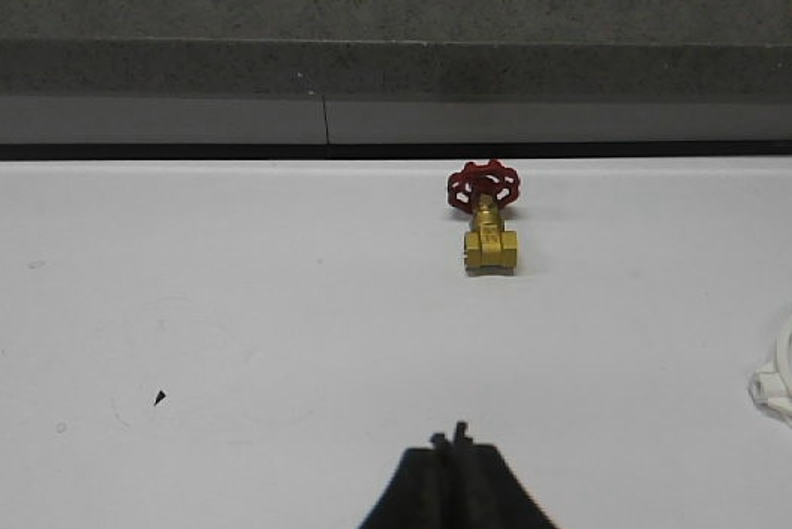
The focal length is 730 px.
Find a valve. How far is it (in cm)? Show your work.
Location: (482, 188)
Opposite edges: (483, 164), (483, 267)
Size in pixels = 267 - 164 = 103 px
Real size ≈ 7.2 cm
Depth = focal length × real size / size in pixels = 730 × 7.2 / 103 = 51.0 cm
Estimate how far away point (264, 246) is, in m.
0.505
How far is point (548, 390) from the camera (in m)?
0.429
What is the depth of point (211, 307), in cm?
46.5
